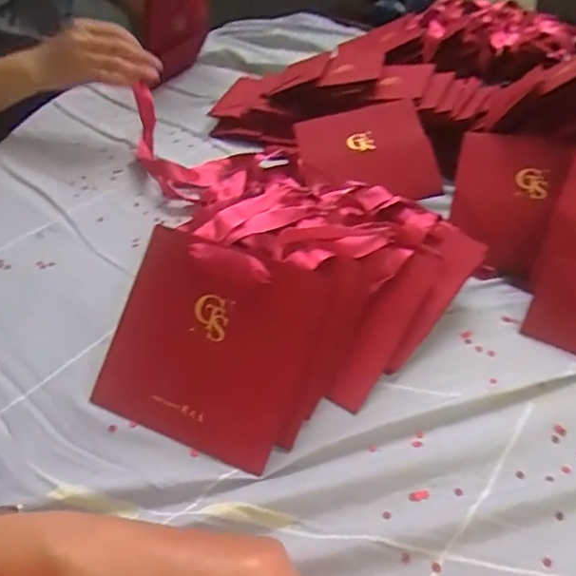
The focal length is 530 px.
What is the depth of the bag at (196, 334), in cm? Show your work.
Edges: (273, 265), (202, 453)
Physical span ≈ 14.0 cm
Span in pixels = √((273 - 202)² + (453 - 265)²) = 201 px
Distance from the camera = focal length · physical span / span in pixels = 530 · 14.0 / 201 = 36.9 cm
